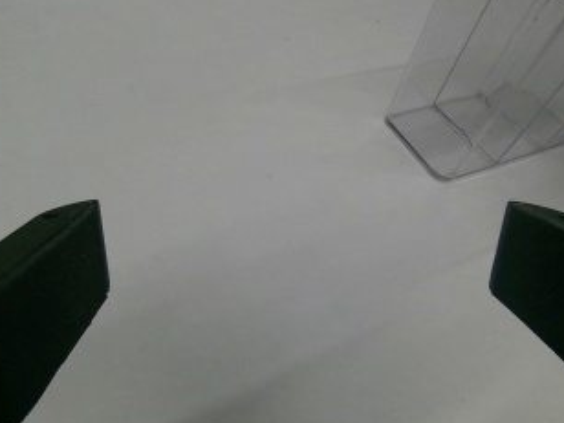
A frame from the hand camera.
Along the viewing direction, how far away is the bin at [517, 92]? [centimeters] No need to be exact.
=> That's 18 centimeters.
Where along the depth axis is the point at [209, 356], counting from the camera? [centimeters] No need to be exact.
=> The point at [209, 356] sits about 15 centimeters away.
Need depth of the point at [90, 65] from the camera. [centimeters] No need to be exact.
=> Estimated at 24 centimeters.
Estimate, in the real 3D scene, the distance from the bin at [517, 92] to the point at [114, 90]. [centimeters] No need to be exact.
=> Around 21 centimeters.
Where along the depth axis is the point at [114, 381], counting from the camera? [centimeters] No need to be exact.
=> Roughly 14 centimeters from the viewpoint.
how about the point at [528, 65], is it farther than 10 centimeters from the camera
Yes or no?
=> Yes
